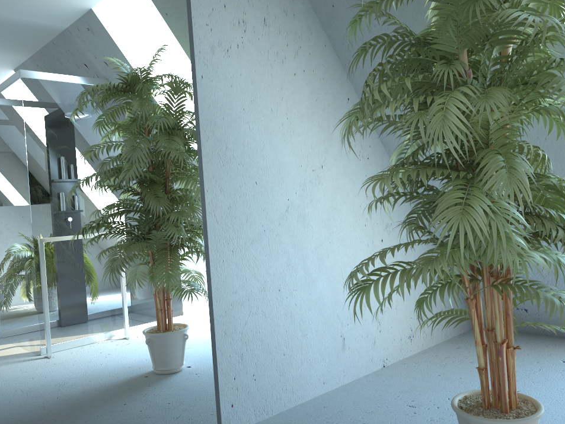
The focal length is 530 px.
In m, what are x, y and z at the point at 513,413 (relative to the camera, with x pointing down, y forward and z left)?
(0.64, 1.66, -0.73)

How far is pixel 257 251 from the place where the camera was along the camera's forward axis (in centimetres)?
242

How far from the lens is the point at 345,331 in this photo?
2.81 m

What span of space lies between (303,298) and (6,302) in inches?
52.7

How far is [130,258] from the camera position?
202 cm

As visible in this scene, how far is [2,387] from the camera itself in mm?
1702

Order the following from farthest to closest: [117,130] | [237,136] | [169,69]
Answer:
[237,136] > [169,69] > [117,130]

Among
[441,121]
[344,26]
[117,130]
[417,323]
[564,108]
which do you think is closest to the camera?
[441,121]

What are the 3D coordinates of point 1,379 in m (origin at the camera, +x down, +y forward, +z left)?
(0.54, 1.70, 0.90)

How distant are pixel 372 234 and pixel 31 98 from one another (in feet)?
6.21

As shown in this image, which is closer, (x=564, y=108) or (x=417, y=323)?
(x=564, y=108)

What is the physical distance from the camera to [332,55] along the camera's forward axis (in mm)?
2833

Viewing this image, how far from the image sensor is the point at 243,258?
2.36m

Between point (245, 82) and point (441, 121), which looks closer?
point (441, 121)

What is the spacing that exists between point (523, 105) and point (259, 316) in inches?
55.7

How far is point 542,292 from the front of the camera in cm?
152

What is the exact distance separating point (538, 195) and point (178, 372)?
59.9 inches

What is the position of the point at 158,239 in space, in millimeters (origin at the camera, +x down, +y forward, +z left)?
(108, 2098, 493)

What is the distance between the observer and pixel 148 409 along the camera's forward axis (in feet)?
6.69

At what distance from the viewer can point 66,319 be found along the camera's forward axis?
1.84 m

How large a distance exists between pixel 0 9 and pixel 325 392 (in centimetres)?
218

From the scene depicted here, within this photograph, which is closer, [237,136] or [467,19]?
[467,19]

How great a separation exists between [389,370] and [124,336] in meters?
1.59
